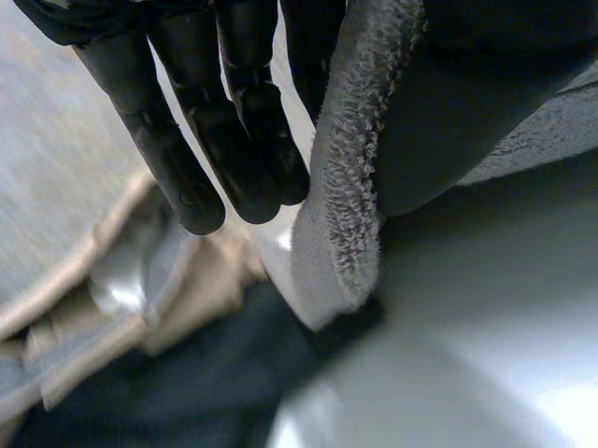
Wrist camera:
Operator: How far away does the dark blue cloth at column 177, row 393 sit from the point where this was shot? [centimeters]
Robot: 20.4
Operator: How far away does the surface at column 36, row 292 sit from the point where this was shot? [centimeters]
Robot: 23.9
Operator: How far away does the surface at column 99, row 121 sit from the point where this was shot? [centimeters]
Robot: 53.2
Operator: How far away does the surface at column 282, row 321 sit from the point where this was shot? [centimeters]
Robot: 23.8
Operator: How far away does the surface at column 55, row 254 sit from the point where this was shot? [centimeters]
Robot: 54.4
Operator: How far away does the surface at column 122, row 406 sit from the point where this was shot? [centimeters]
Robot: 19.9
